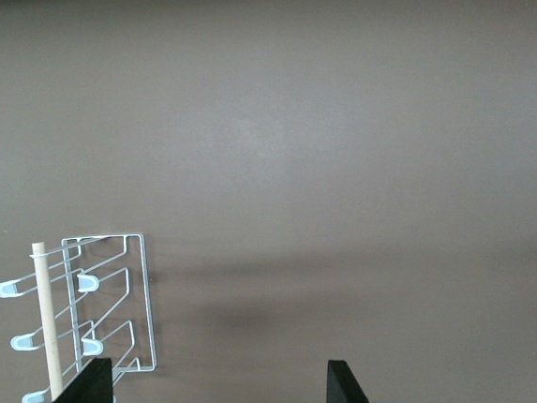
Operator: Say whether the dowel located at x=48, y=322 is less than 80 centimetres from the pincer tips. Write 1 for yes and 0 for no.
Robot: 1
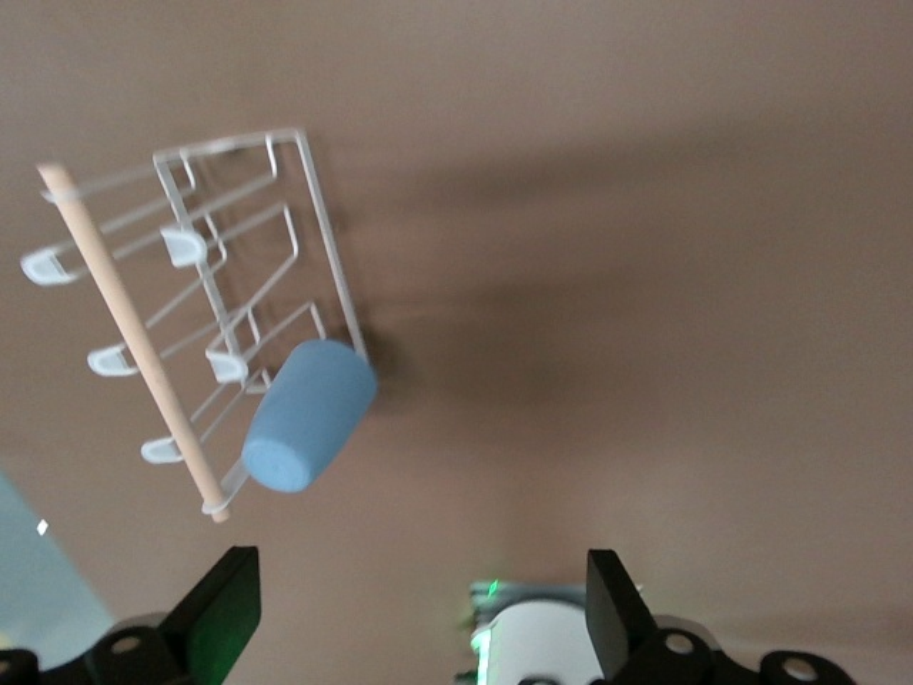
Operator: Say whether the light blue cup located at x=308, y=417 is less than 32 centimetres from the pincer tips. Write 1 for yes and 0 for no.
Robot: 1
